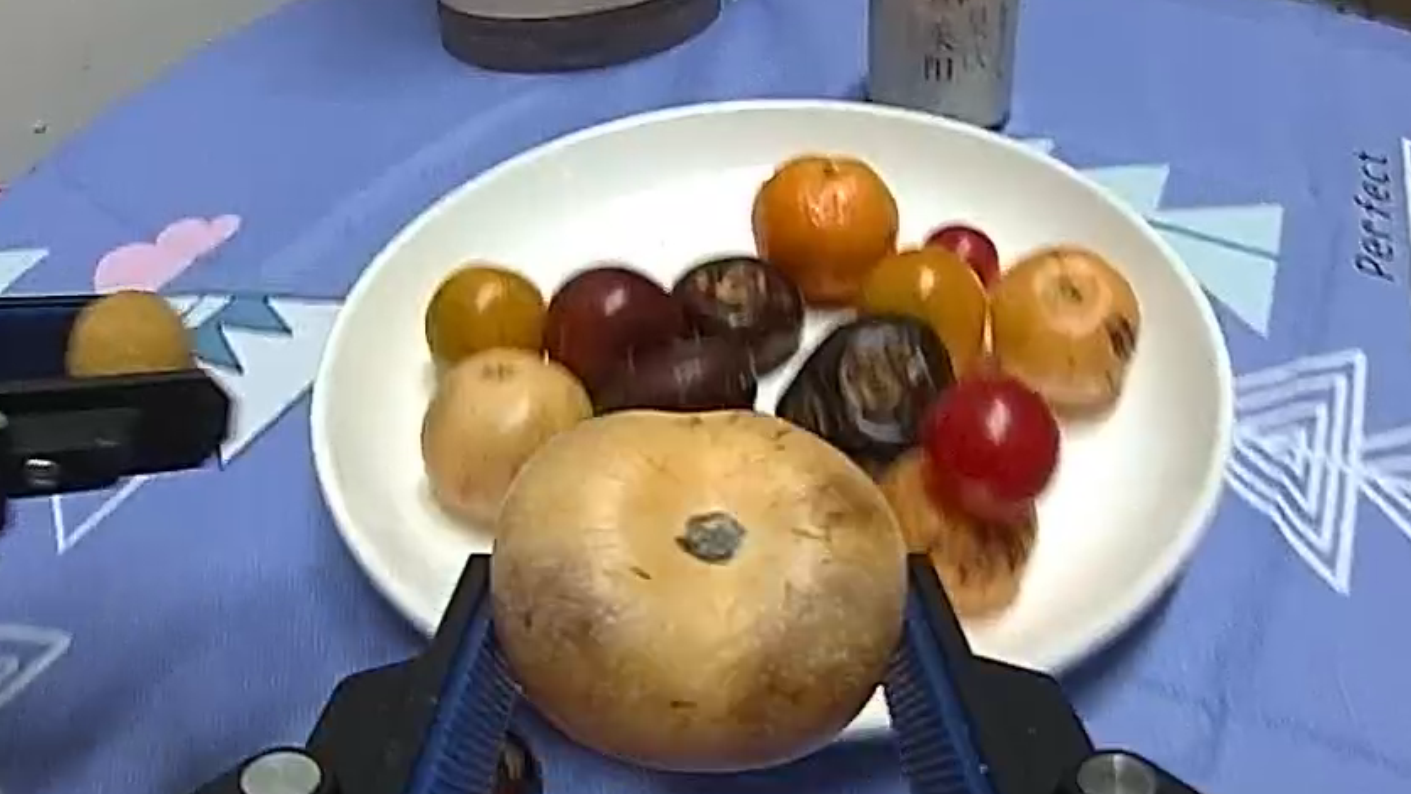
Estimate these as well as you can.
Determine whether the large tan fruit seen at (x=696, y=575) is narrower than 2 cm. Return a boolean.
false

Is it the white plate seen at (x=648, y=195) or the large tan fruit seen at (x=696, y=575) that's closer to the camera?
the large tan fruit

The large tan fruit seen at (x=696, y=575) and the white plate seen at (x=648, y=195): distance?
287 mm

